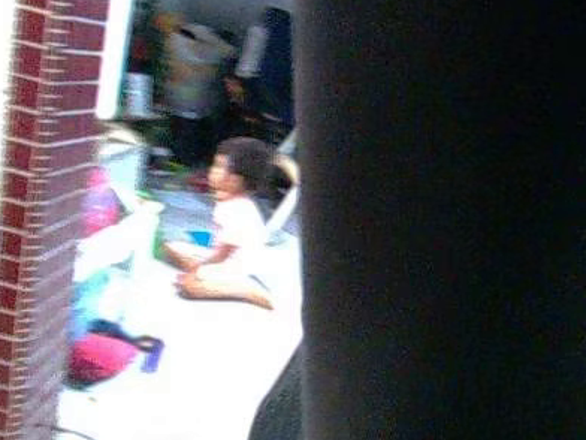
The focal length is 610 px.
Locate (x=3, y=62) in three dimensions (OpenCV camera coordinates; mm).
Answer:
(-429, -235, 972)

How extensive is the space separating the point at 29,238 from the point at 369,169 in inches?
42.03

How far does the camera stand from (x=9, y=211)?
1036 mm

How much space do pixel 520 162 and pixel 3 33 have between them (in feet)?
3.409

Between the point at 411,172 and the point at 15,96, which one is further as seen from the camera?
the point at 15,96

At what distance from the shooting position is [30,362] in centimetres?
113.3

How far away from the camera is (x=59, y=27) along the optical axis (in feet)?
3.099

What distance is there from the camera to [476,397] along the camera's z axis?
0.067 meters

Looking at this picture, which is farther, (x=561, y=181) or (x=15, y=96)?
(x=15, y=96)

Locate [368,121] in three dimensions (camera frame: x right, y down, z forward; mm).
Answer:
(8, -11, 65)

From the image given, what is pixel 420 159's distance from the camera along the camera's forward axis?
0.064 meters

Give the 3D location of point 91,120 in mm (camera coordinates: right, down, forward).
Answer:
(-350, -174, 1120)

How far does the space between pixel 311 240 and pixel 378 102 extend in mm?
20

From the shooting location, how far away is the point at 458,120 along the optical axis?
62mm

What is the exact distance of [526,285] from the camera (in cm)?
6.4

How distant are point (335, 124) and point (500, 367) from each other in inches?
1.29

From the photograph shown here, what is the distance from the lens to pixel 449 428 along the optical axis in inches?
2.72

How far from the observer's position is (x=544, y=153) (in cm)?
6.0

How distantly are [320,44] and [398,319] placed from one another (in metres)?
0.032

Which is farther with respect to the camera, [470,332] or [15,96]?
[15,96]
